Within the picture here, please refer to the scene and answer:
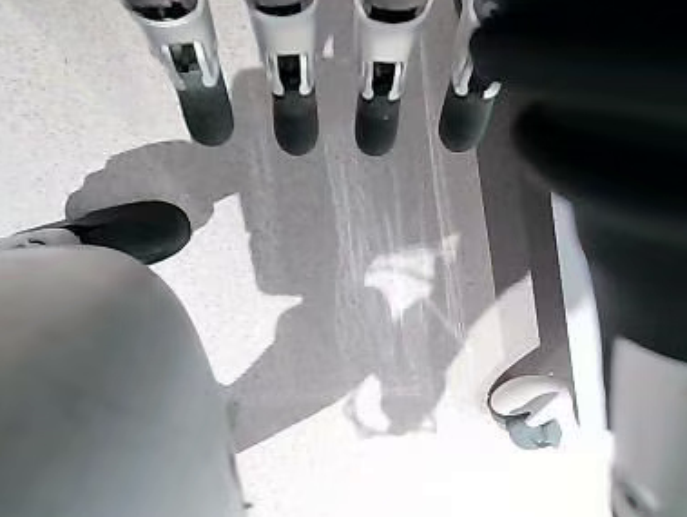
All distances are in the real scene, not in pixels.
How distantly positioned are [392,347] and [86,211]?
1.376ft

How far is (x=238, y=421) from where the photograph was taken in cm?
67.6

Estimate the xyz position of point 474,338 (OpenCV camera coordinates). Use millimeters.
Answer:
(189, 116, 802)

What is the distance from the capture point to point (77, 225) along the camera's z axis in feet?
1.91

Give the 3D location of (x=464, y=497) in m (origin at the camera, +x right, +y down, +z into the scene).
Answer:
(0.177, 0.350, 0.796)

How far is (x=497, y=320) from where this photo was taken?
0.82 meters

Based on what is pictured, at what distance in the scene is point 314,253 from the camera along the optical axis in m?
0.72

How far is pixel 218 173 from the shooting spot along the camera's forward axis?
673 millimetres

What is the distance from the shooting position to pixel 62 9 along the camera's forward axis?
0.61 metres

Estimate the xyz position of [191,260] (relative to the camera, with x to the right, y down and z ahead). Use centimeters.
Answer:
(-18.3, 0.2, 65.9)

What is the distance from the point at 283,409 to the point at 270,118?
367 millimetres

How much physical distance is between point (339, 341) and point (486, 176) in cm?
31.7

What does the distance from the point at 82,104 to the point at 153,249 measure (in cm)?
17.6

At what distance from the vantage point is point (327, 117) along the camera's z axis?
0.72 metres

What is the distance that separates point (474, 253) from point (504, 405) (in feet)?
0.73

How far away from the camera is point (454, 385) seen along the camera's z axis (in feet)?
2.59

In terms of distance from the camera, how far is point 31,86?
0.60m

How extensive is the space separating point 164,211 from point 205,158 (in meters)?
0.09
